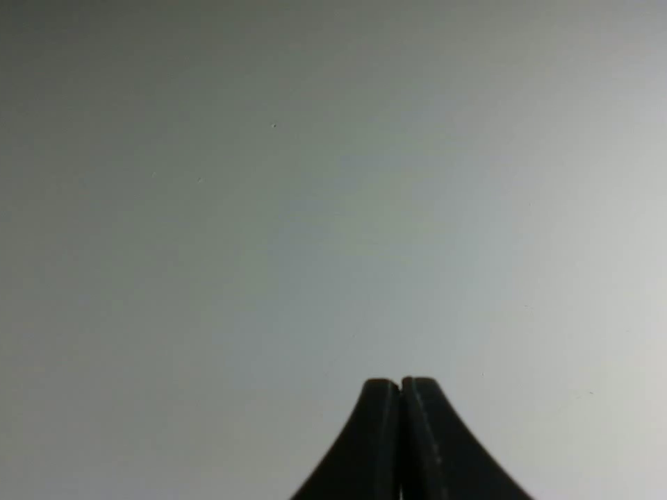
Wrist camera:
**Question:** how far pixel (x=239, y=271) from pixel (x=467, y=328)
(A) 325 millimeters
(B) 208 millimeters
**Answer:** (A) 325 millimeters

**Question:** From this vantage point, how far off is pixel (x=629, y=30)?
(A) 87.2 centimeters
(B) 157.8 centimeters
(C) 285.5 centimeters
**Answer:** (A) 87.2 centimeters

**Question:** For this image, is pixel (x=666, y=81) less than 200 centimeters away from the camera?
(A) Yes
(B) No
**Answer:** (A) Yes

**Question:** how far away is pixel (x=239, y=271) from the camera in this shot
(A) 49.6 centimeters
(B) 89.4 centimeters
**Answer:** (B) 89.4 centimeters

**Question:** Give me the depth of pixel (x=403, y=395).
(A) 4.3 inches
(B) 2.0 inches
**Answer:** (A) 4.3 inches

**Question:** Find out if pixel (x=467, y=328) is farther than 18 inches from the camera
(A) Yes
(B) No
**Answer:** (A) Yes

